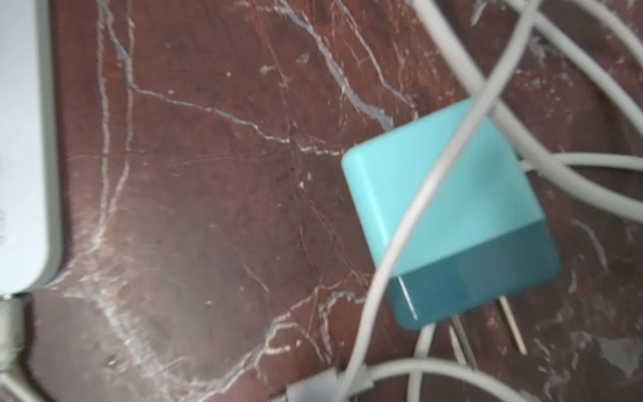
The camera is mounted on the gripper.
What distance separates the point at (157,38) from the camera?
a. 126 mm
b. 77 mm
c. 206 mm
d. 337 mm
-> a
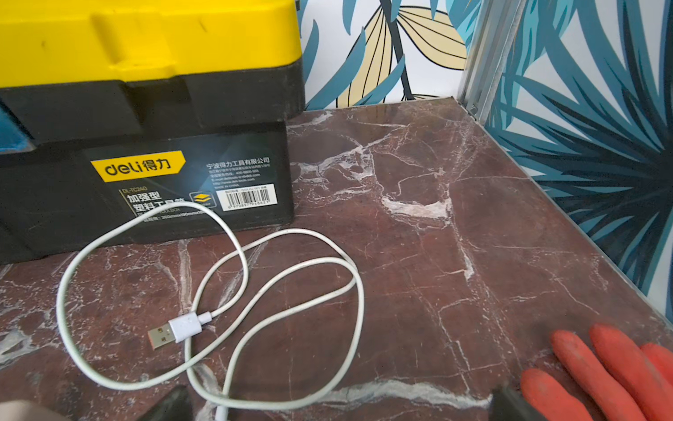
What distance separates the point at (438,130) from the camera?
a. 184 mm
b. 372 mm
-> b
